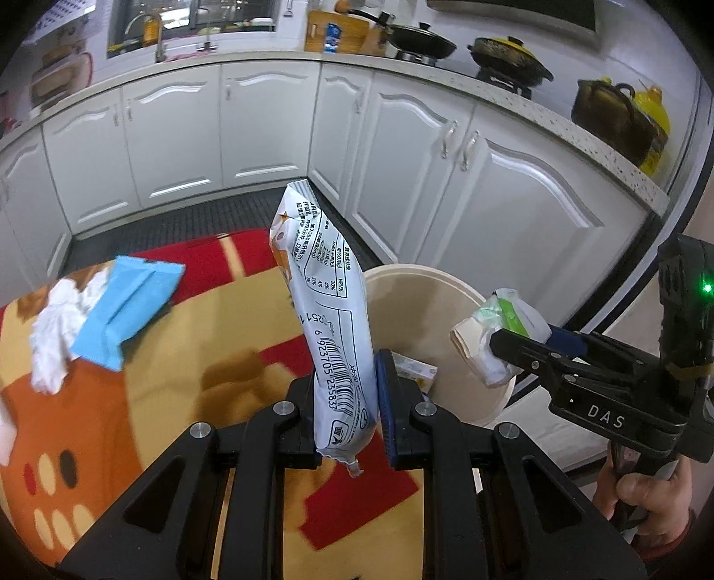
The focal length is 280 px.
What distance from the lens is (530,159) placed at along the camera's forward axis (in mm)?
429

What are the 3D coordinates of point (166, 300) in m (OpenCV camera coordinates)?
(-0.171, 0.008, 0.209)

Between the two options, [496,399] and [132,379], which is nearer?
[132,379]

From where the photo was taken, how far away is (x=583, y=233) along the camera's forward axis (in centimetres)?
37.6

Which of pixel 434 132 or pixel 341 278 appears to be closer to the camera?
pixel 341 278

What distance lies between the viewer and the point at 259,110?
1030mm

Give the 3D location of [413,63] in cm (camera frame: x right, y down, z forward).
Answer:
(16.5, -63.0, 55.2)

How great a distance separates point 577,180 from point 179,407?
654 millimetres

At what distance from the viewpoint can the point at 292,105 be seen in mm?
1085

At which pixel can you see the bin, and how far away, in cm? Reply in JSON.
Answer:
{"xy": [411, 312], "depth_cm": 47.9}

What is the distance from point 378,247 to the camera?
3.371ft

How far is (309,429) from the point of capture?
0.246ft

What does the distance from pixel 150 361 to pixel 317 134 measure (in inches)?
52.66

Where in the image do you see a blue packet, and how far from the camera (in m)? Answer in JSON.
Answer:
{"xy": [125, 307], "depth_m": 0.174}

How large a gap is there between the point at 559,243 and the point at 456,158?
0.33 metres

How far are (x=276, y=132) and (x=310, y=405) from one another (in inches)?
55.28

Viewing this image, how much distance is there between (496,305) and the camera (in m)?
0.17

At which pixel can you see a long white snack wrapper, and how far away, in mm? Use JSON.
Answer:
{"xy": [325, 312], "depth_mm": 94}

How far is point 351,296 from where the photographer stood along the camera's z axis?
0.10 m

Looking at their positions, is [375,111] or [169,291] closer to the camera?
[169,291]
